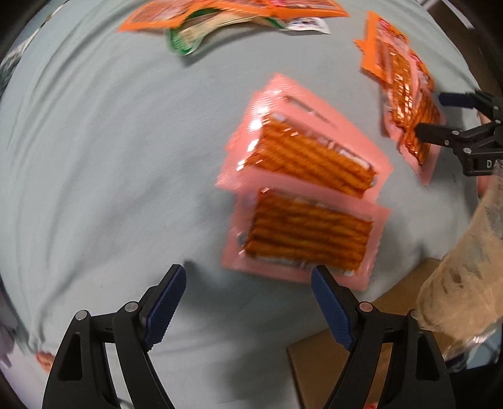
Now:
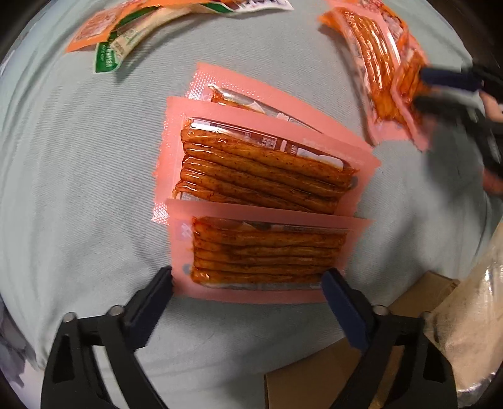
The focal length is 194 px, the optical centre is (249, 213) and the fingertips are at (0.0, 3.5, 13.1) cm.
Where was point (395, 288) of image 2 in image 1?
[402, 269]
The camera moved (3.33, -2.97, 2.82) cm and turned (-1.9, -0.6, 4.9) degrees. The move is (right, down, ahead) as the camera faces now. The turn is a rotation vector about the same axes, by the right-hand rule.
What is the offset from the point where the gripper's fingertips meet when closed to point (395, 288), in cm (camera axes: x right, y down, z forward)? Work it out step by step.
In image 1: (402, 269)
Lens distortion: too large to triangulate
Estimated depth: about 12.3 cm
Right of the camera: about 12.7 cm
Down from the camera: about 6.5 cm
Offset = (right, down, depth) - fingertips = (12.7, 6.5, 12.3) - (0.0, 3.5, 13.1) = (12.7, 3.0, -0.8) cm
Would the fingertips close on that exact spot? no
